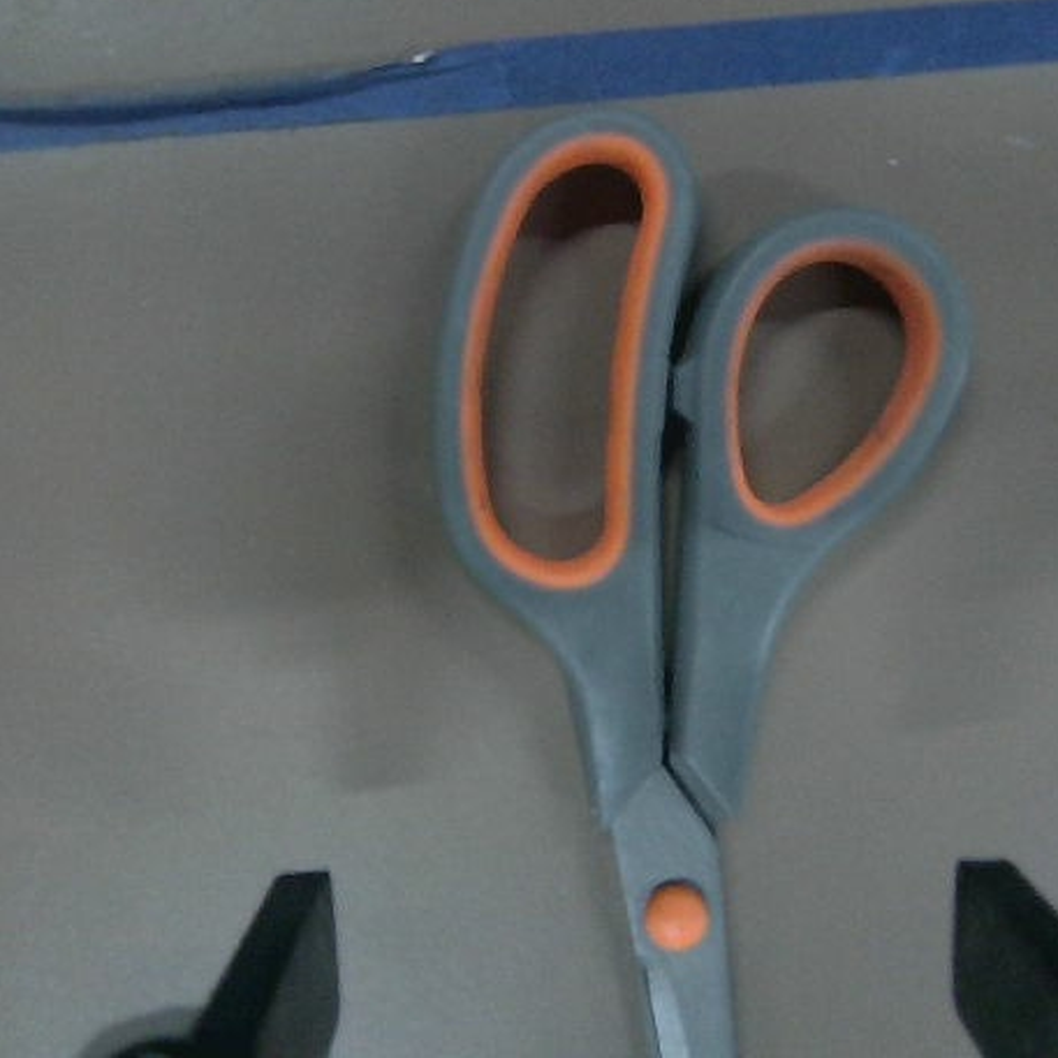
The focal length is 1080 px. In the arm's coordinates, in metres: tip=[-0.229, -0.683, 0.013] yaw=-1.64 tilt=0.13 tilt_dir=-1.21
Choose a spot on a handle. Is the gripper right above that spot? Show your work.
Handle: at (591, 605)
Where the gripper would land: (630, 876)
Gap right in the picture: about -0.006 m
Gap up in the picture: about 0.044 m
Picture right, in the arm's axes = (cos(yaw), sin(yaw)) = (cos(-1.64), sin(-1.64)) = (-0.069, -0.998)
Picture up, in the arm's axes = (-sin(yaw), cos(yaw)) = (0.998, -0.069)
Move = gap right * picture right + gap up * picture up = -0.006 * (-0.069, -0.998) + 0.044 * (0.998, -0.069) = (0.044, 0.003) m
New position = tip + move = (-0.229, -0.683) + (0.044, 0.003) = (-0.185, -0.680) m
Distance to move = sqrt(0.044^2 + 0.003^2) = 0.044 m
Lined up (within 0.02 m)? 0.044 >= 0.02, so no
